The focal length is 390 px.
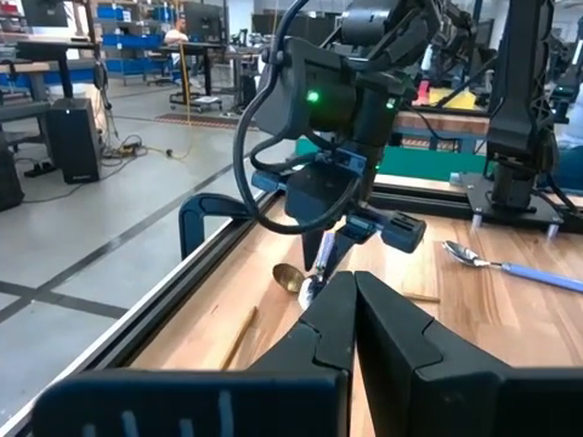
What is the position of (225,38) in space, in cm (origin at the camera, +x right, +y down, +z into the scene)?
(-81.4, -224.4, 496.3)

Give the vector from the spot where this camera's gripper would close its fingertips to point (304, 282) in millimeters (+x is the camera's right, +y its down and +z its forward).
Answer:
(-4, 49, 316)

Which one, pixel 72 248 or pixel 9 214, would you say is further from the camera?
pixel 9 214

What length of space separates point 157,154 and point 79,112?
3.074ft

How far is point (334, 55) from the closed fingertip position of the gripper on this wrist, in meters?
0.264

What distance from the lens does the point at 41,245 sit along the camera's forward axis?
7.483 ft

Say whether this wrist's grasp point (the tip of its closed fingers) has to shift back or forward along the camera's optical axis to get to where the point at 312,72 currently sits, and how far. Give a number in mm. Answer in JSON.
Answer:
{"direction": "forward", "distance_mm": 200}

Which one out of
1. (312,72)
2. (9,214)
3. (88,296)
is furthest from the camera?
(9,214)

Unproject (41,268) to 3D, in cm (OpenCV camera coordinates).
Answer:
(-125.5, 25.5, 206.1)

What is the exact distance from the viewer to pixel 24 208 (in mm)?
2767

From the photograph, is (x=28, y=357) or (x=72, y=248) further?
(x=72, y=248)

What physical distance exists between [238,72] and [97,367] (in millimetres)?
5766

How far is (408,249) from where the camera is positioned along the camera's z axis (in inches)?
13.88

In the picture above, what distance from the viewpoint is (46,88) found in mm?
3655

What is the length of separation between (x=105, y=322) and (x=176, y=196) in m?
1.478

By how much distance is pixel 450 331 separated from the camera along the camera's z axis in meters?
0.068

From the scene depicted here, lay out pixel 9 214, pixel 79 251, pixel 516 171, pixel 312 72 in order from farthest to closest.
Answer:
pixel 9 214 > pixel 79 251 > pixel 516 171 > pixel 312 72

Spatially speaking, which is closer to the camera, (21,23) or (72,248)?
(72,248)

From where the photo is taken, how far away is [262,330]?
1.171 ft

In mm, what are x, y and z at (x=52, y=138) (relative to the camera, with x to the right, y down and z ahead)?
(-1854, -620, 3190)

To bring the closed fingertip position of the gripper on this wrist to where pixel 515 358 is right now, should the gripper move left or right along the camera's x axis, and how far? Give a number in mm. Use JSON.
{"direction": "right", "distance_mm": 176}

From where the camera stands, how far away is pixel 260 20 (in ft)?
16.113

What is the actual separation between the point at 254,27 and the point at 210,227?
16.451 feet

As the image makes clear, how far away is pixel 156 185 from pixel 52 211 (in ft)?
2.485

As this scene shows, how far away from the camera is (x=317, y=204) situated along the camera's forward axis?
330 mm

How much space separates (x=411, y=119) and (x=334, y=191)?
1.348 metres

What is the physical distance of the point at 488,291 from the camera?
1.367ft
